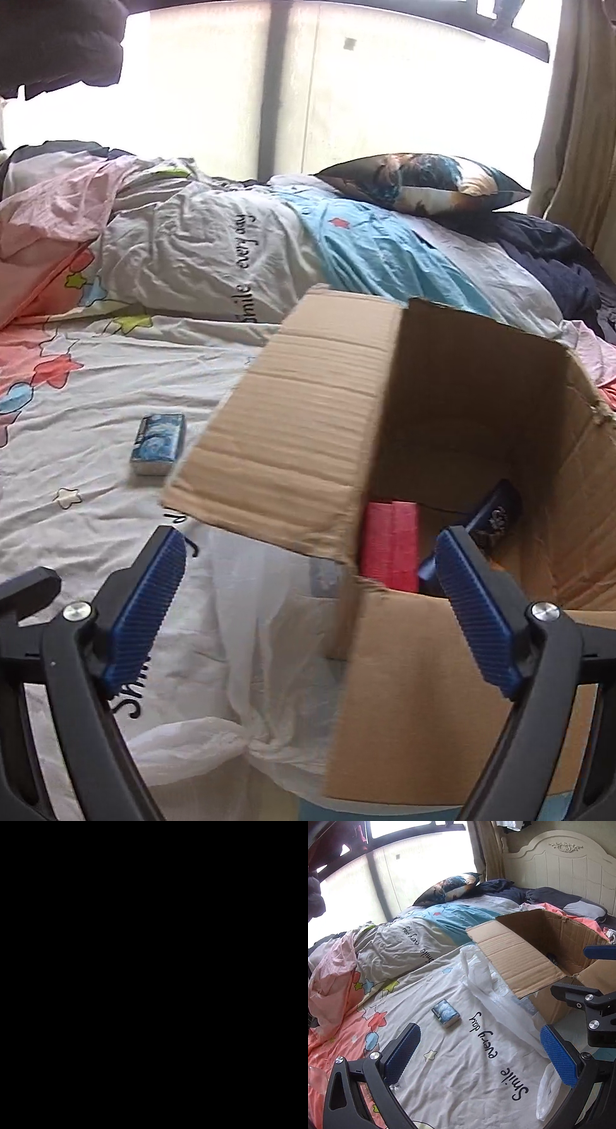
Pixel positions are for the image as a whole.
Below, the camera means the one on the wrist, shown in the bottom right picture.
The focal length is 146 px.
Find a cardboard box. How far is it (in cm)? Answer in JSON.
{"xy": [521, 963], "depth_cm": 20.4}
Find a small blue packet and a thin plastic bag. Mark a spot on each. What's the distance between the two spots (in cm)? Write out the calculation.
Small blue packet: pixel (446, 1013), depth: about 32.2 cm
Thin plastic bag: pixel (493, 996), depth: about 34.8 cm
Gap in the image plane: about 11.5 cm
Depth gap = 34.8 - 32.2 = 2.6 cm
Straight-line distance = sqrt(gap in the image plane^2 + depth gap^2) = sqrt(11.5^2 + 2.6^2) = 11.8 cm
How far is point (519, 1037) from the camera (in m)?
0.27
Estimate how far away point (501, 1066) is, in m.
0.24
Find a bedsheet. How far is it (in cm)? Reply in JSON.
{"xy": [447, 1070], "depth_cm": 24.6}
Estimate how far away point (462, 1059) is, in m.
0.26
